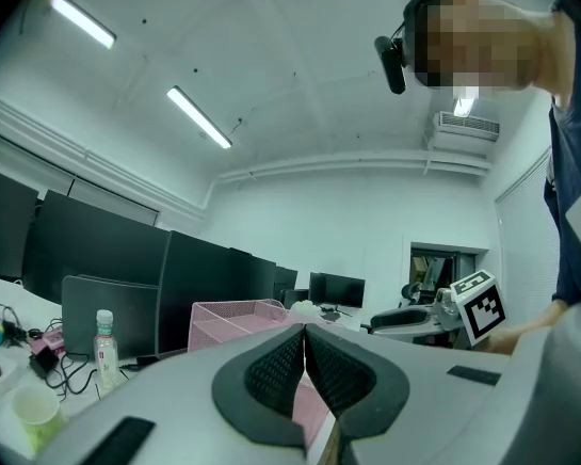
> In terms of distance to the camera, which is greater: the surface at 209,212 or the surface at 205,177?
surface at 209,212
> In terms of distance to the camera, which is greater: the surface at 311,166 or the surface at 236,226?
surface at 236,226
> In terms of distance to the camera, which is greater: the surface at 260,111 or the surface at 406,229?
surface at 260,111
> how far is the surface at 260,111 from the surface at 159,250 in real life
I need it in meters. Digits only.
2.59
> How far does the surface at 159,250 lie from the point of view of this shot? I need it in meters. Digits only.
0.55
